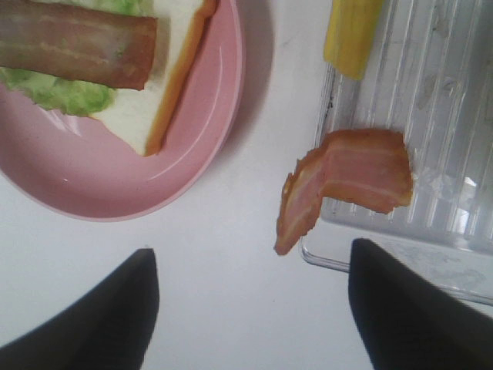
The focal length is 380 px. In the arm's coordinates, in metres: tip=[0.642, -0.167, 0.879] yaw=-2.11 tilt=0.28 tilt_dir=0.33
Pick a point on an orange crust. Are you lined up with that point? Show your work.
Orange crust: pixel (196, 30)
Where the gripper would land: (287, 183)
Error right in the picture: about -0.055 m
Error up in the picture: about 0.092 m
Picture right, in the arm's axes = (cos(yaw), sin(yaw)) = (cos(-2.11), sin(-2.11)) = (-0.513, -0.858)
Picture up, in the arm's axes = (-sin(yaw), cos(yaw)) = (0.858, -0.513)
Move = error right * picture right + error up * picture up = -0.055 * (-0.513, -0.858) + 0.092 * (0.858, -0.513) = (0.107, 0.000) m
Target = tip + move = (0.642, -0.167) + (0.107, 0.000) = (0.749, -0.167) m
Length of the move = sqrt(0.107^2 + 0.000^2) = 0.107 m
Lined up (within 0.02 m)? 0.107 >= 0.02, so no
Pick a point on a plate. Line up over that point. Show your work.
Plate: pixel (65, 161)
Where the gripper would land: (287, 183)
Error right in the picture: about -0.159 m
Error up in the picture: about 0.007 m
Picture right, in the arm's axes = (cos(yaw), sin(yaw)) = (cos(-2.11), sin(-2.11)) = (-0.513, -0.858)
Picture up, in the arm's axes = (-sin(yaw), cos(yaw)) = (0.858, -0.513)
Move = error right * picture right + error up * picture up = -0.159 * (-0.513, -0.858) + 0.007 * (0.858, -0.513) = (0.088, 0.133) m
Target = tip + move = (0.642, -0.167) + (0.088, 0.133) = (0.730, -0.034) m
Length of the move = sqrt(0.088^2 + 0.133^2) = 0.159 m
Already lined up (within 0.02 m)? 0.159 >= 0.02, so no
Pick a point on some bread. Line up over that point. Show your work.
Bread: pixel (139, 116)
Where the gripper would land: (287, 183)
Error right in the picture: about -0.090 m
Error up in the picture: about 0.042 m
Picture right, in the arm's axes = (cos(yaw), sin(yaw)) = (cos(-2.11), sin(-2.11)) = (-0.513, -0.858)
Picture up, in the arm's axes = (-sin(yaw), cos(yaw)) = (0.858, -0.513)
Move = error right * picture right + error up * picture up = -0.090 * (-0.513, -0.858) + 0.042 * (0.858, -0.513) = (0.082, 0.056) m
Target = tip + move = (0.642, -0.167) + (0.082, 0.056) = (0.724, -0.111) m
Length of the move = sqrt(0.082^2 + 0.056^2) = 0.099 m
Already lined up (within 0.02 m)? 0.099 >= 0.02, so no
